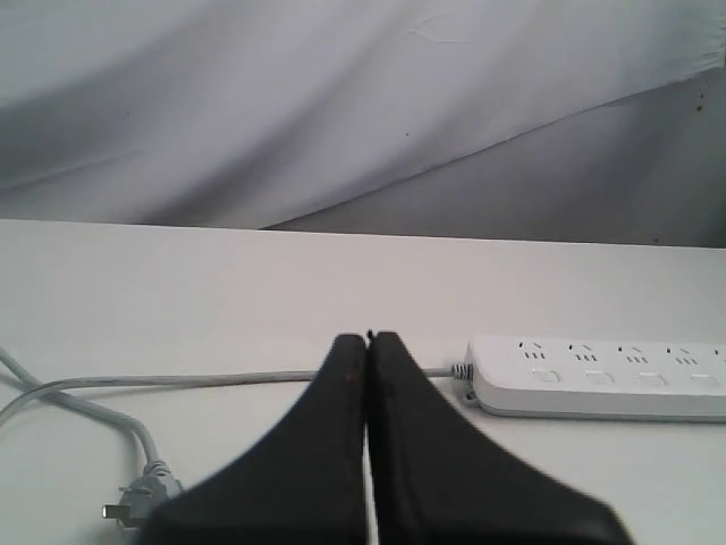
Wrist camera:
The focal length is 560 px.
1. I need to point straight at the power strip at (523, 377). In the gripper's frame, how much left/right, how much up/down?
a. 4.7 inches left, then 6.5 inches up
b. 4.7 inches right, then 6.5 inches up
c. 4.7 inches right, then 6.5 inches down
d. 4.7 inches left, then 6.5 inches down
c
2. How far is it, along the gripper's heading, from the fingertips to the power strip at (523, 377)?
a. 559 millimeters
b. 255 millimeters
b
